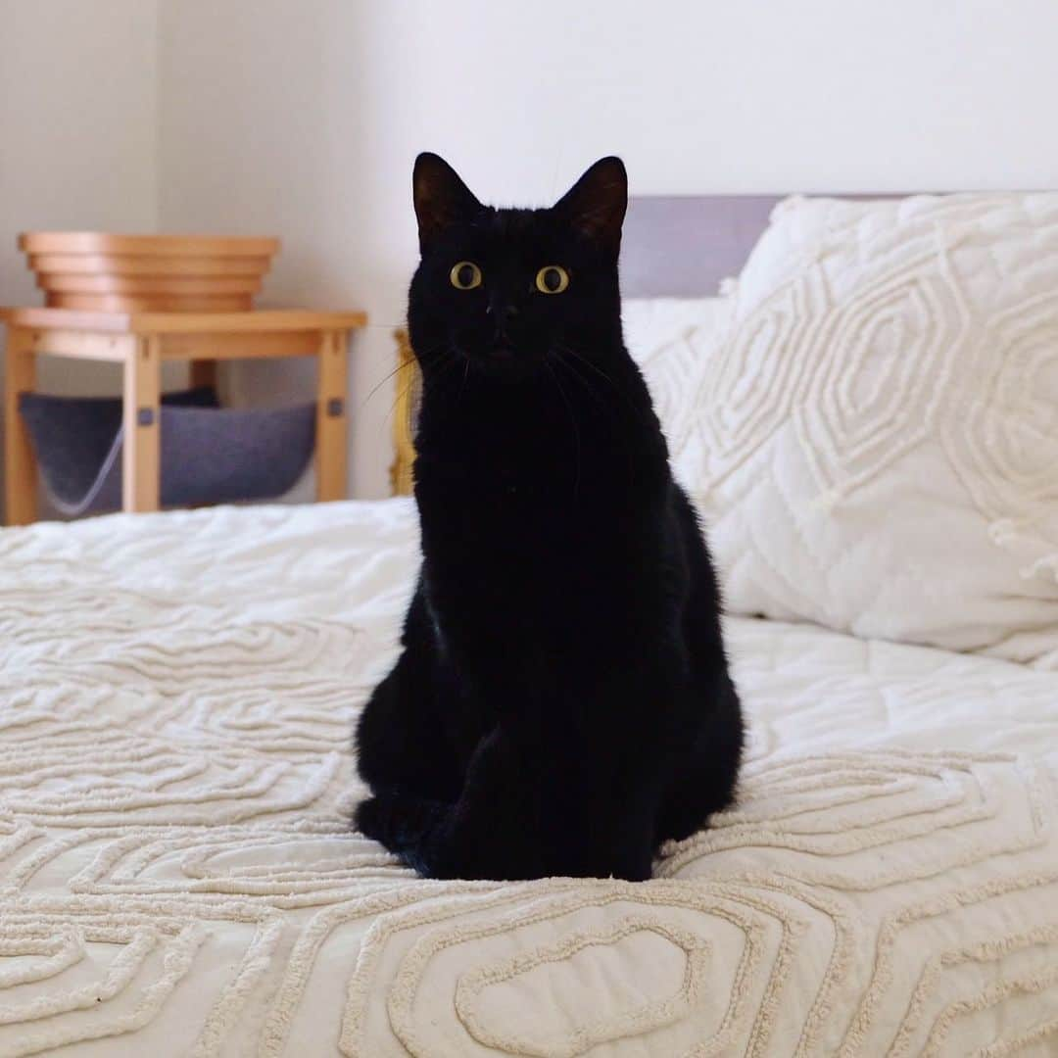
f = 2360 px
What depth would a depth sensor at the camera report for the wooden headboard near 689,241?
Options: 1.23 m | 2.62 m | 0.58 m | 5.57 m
2.62 m
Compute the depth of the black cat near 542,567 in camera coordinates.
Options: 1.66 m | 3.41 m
1.66 m
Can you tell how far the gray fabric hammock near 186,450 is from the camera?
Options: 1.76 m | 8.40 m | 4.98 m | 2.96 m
2.96 m
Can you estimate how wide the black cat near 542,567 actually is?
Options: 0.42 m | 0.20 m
0.20 m
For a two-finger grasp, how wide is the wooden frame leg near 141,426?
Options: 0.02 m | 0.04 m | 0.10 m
0.04 m
